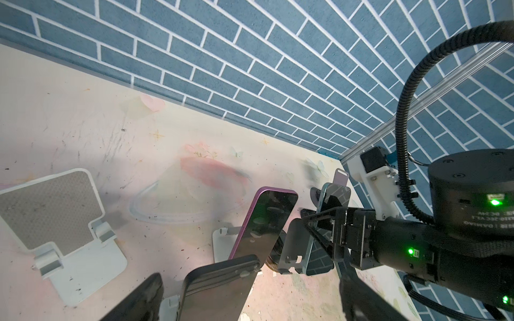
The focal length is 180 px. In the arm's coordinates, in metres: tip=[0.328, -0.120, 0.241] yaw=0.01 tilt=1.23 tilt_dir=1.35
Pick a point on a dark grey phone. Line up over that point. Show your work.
Dark grey phone: at (216, 286)
Where the gripper would land: (202, 293)
Error right in the image ≈ 0.012 m
Error up in the image ≈ 0.006 m
Image right, in the arm's axes = (cos(yaw), sin(yaw)) = (cos(0.01), sin(0.01)) = (1.000, 0.010)
Image up, in the arm's axes = (-sin(yaw), cos(yaw)) = (-0.010, 1.000)
Move = error right × image right + error up × image up = 0.012 × (1.000, 0.010) + 0.006 × (-0.010, 1.000) = (0.012, 0.006) m
Target = tip + move = (0.328, -0.120) + (0.012, 0.006) = (0.340, -0.114) m
Distance to move = √(0.012² + 0.006²) = 0.013 m
Lined up already (within 0.02 m)? 0.013 < 0.02, so yes
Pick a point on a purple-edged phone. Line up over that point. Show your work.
Purple-edged phone: at (272, 206)
Where the gripper would land: (202, 293)
Error right in the image ≈ 0.081 m
Error up in the image ≈ 0.099 m
Image right, in the arm's axes = (cos(yaw), sin(yaw)) = (cos(0.01), sin(0.01)) = (1.000, 0.010)
Image up, in the arm's axes = (-sin(yaw), cos(yaw)) = (-0.010, 1.000)
Move = error right × image right + error up × image up = 0.081 × (1.000, 0.010) + 0.099 × (-0.010, 1.000) = (0.080, 0.100) m
Target = tip + move = (0.328, -0.120) + (0.080, 0.100) = (0.408, -0.020) m
Distance to move = √(0.080² + 0.100²) = 0.128 m
Lined up already (within 0.02 m)? 0.128 ≥ 0.02, so no
